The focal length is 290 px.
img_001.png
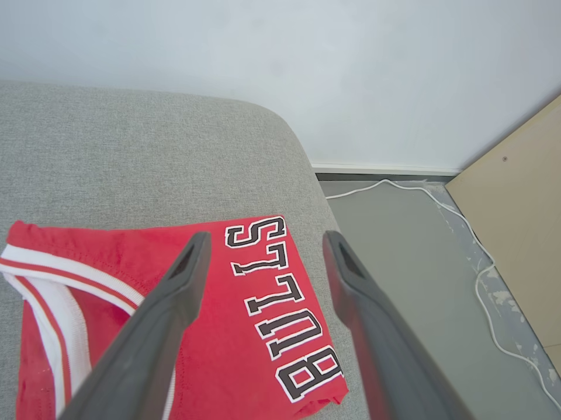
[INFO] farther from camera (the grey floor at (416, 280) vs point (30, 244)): the grey floor at (416, 280)
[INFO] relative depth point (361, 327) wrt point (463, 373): -61.8 cm
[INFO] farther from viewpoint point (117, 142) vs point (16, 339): point (117, 142)
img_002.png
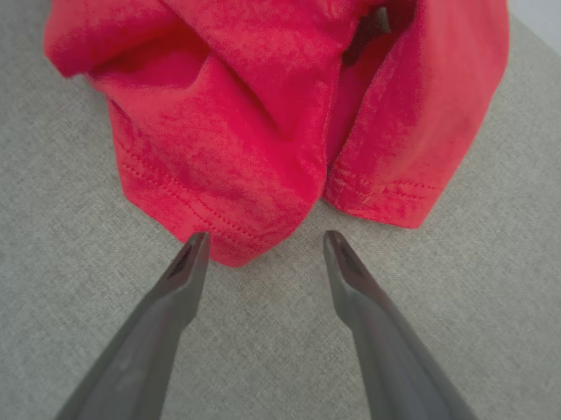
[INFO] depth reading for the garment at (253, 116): 9.3 cm
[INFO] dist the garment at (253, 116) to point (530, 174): 16.2 cm
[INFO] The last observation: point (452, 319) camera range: 12.4 cm
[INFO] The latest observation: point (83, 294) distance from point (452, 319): 15.1 cm
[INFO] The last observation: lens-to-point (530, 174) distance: 15.7 cm
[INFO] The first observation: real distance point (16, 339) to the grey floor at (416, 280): 83.4 cm
